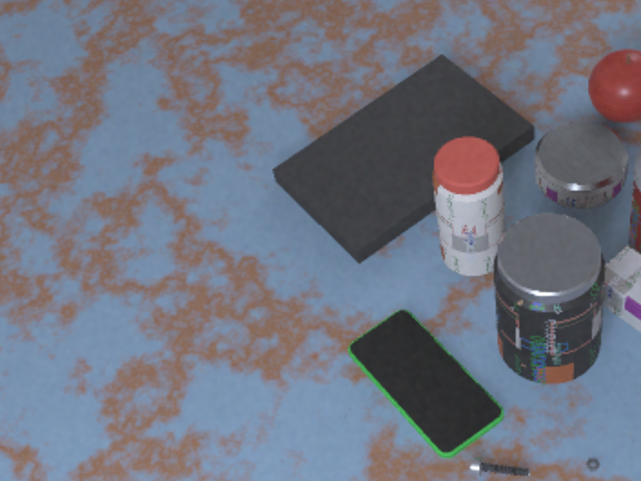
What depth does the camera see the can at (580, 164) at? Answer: approx. 1.24 meters
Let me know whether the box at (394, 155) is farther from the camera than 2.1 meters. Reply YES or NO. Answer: NO
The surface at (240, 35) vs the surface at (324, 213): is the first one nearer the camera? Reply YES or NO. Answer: NO
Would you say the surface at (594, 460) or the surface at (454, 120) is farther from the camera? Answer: the surface at (454, 120)
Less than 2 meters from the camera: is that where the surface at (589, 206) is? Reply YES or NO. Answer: YES
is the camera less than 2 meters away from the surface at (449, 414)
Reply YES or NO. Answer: YES
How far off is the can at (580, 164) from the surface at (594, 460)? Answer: approx. 0.29 meters
